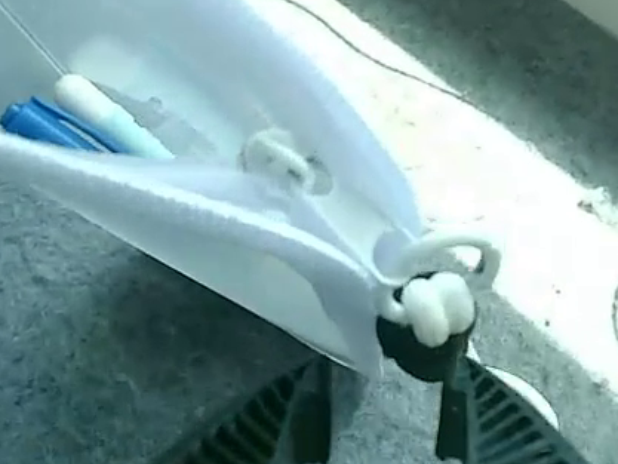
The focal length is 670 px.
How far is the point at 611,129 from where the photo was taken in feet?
1.234

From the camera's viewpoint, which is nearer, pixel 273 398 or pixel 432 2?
pixel 273 398

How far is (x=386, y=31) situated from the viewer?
15.86 inches

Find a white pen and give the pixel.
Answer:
(108,117)

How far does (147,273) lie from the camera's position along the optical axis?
0.997ft

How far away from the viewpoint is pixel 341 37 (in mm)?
398

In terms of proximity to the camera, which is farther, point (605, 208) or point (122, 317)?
point (605, 208)

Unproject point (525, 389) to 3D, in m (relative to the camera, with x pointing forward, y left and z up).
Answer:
(0.286, -0.095, -0.070)

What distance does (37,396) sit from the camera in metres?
0.272

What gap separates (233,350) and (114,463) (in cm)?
6.1

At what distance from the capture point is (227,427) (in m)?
0.105

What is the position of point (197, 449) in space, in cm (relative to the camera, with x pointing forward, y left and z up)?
(10.0, 1.6, -3.2)

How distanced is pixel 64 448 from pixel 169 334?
0.058 metres

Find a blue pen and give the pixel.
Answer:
[43,126]

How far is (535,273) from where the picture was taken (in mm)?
320

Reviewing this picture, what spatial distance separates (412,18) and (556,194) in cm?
14.6

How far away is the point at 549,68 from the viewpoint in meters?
0.399

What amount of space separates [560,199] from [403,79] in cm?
11.3

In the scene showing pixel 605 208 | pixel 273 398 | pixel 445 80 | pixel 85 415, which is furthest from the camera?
pixel 445 80
